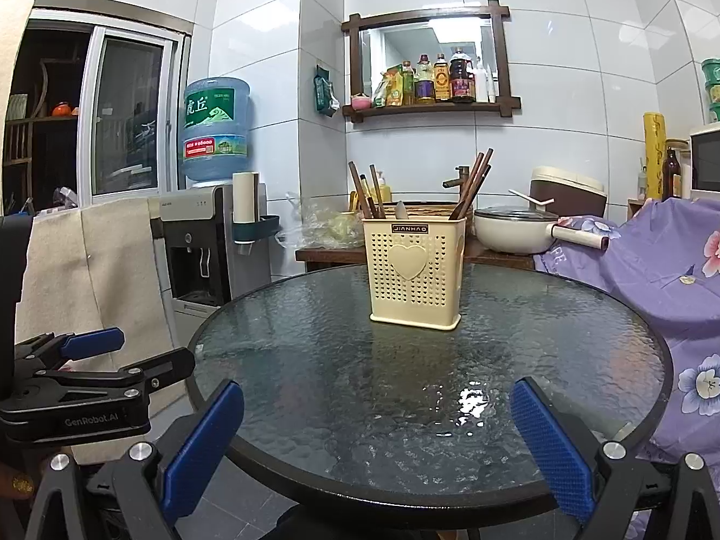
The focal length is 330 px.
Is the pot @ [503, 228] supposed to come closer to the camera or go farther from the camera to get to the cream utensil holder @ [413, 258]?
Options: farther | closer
closer

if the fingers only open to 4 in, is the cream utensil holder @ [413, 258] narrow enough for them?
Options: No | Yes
No

